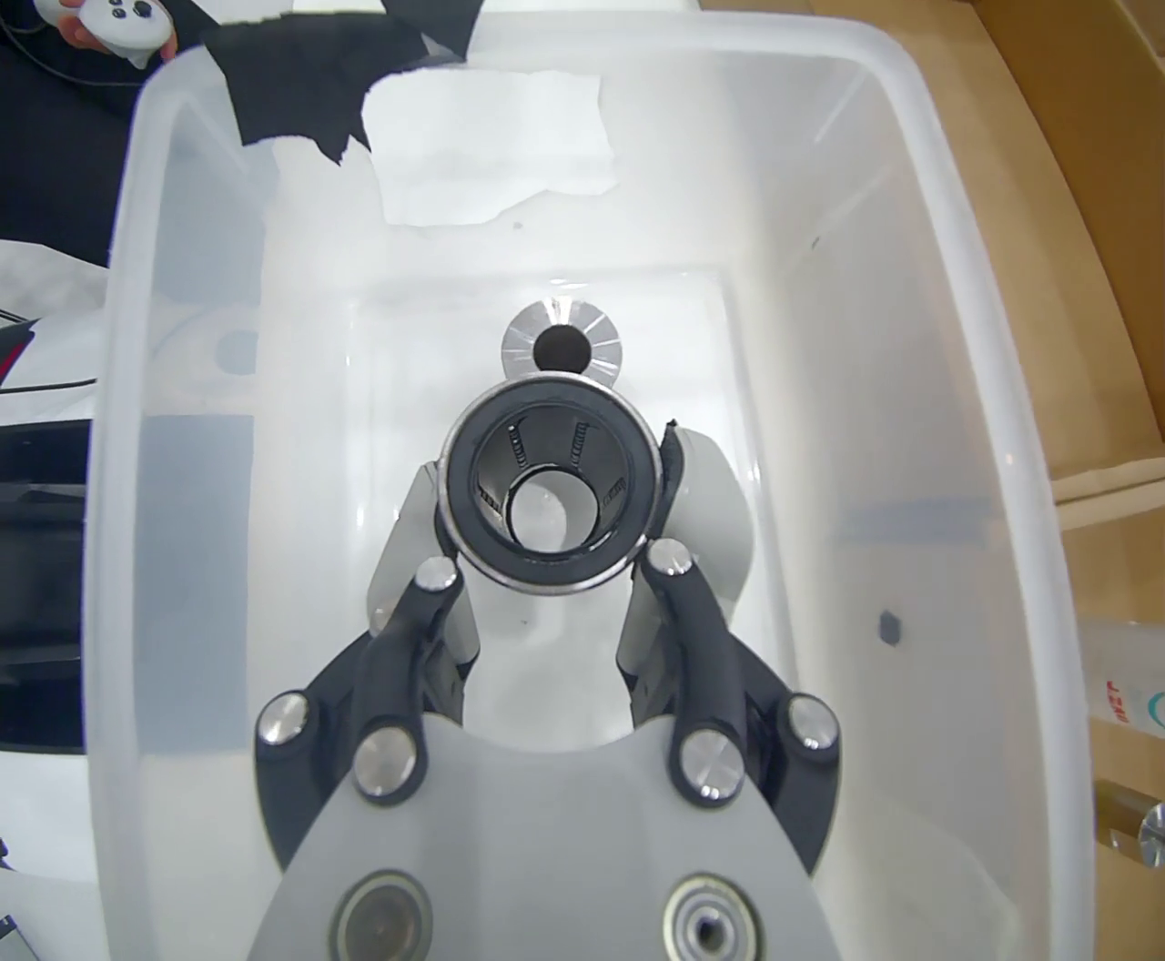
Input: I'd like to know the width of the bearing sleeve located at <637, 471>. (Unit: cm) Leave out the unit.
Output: 5.2
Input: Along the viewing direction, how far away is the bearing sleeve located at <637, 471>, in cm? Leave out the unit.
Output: 10.4
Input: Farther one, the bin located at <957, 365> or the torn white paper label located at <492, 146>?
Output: torn white paper label
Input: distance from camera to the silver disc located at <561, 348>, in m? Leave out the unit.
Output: 0.136
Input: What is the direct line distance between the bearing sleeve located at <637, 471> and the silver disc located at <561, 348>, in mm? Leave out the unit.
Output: 53
